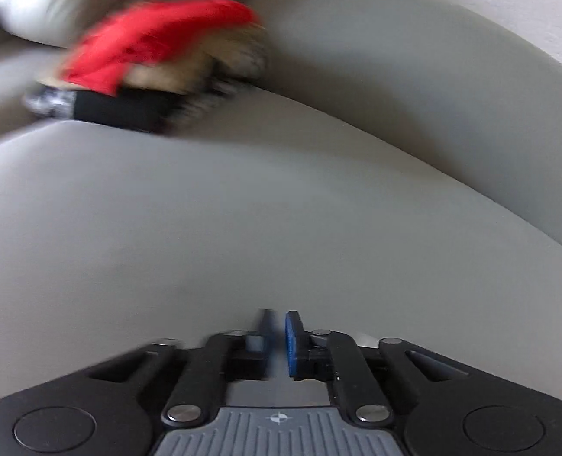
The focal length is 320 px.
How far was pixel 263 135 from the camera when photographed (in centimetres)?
34.2

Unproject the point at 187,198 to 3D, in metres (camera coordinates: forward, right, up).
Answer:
(0.242, -0.072, 0.023)

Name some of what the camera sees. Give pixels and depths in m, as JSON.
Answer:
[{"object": "grey sofa cushion", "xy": [232, 233], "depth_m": 0.226}, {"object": "red garment", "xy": [154, 43], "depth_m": 0.274}]

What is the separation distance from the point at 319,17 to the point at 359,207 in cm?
35.0

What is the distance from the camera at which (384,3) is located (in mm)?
390

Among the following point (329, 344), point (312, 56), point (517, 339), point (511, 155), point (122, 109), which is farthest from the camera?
point (312, 56)

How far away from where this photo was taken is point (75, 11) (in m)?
0.397

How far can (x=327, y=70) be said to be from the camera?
449mm

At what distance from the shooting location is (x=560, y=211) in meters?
0.343

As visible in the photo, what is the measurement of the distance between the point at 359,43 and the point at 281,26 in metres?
0.134

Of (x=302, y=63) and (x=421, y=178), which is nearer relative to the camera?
(x=421, y=178)

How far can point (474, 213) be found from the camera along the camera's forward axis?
1.077 ft

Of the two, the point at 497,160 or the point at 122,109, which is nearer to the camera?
the point at 122,109

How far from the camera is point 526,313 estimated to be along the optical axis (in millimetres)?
230

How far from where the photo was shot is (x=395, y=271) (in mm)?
233

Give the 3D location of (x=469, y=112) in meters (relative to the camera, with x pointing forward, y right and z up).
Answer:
(0.378, 0.261, 0.164)

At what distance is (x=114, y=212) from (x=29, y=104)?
31.0cm

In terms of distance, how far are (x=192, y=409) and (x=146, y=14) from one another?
1.393 feet
